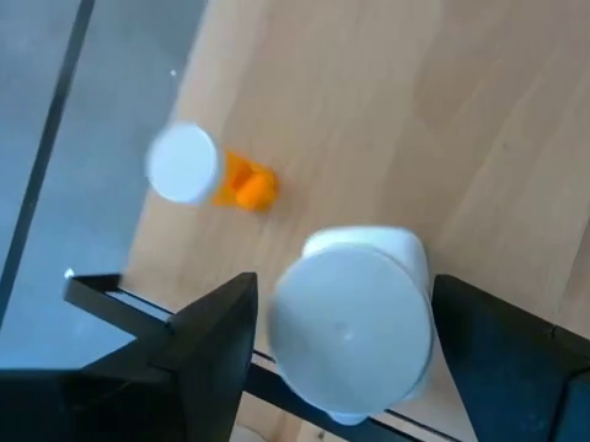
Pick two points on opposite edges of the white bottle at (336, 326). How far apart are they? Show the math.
True size ≈ 3.7 cm
Opposite edges: (268, 332), (431, 318)
Apparent size = √((431 - 268)² + (332 - 318)²) = 164 px
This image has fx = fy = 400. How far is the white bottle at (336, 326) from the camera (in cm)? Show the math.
Depth = focal length · true size / apparent size = 400 · 3.7 / 164 = 9.0 cm
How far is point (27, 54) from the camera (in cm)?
128.3
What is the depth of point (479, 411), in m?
0.083
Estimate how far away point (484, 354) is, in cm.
8.1
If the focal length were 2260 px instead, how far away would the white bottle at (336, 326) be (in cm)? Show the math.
Depth = focal length · true size / apparent size = 2260 · 3.7 / 164 = 51.0 cm
